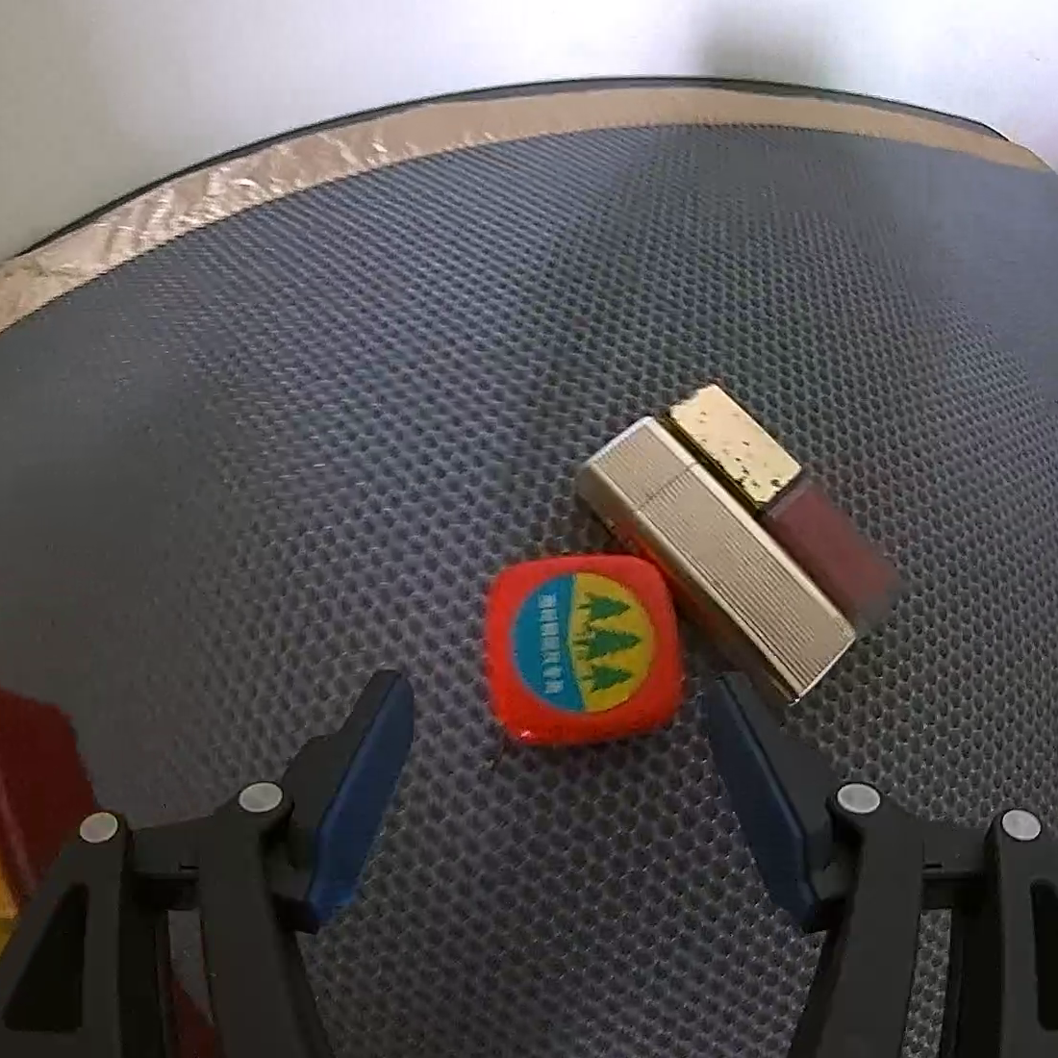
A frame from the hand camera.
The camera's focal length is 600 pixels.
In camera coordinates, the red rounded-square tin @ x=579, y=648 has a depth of 13.7 cm.
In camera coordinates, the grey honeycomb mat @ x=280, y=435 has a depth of 17.0 cm.
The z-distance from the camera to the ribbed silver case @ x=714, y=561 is 14.6 cm.
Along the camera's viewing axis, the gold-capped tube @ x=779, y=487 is 15.6 cm out.
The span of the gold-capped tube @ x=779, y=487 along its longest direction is 3.7 cm.
